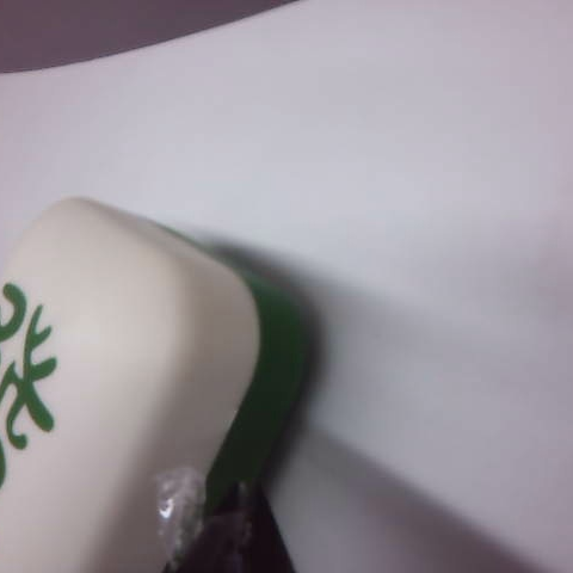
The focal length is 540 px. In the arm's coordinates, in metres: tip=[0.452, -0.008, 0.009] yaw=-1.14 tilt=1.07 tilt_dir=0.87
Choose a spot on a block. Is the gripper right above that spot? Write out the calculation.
Block: pixel (88, 407)
Going straight down, the gripper lands at: (400, 498)
Offset right in the picture ≈ -0.030 m
Offset up in the picture ≈ 0.016 m
Picture right, in the arm's axes = (cos(yaw), sin(yaw)) = (cos(-1.14), sin(-1.14)) = (0.418, -0.909)
Picture up, in the arm's axes = (-sin(yaw), cos(yaw)) = (0.909, 0.418)
Move = offset right * picture right + offset up * picture up = -0.030 * (0.418, -0.909) + 0.016 * (0.909, 0.418) = (0.002, 0.034) m
New position = tip + move = (0.452, -0.008) + (0.002, 0.034) = (0.454, 0.026) m
Distance to move = sqrt(0.002^2 + 0.034^2) = 0.034 m
Lined up (within 0.02 m)? 0.034 >= 0.02, so no
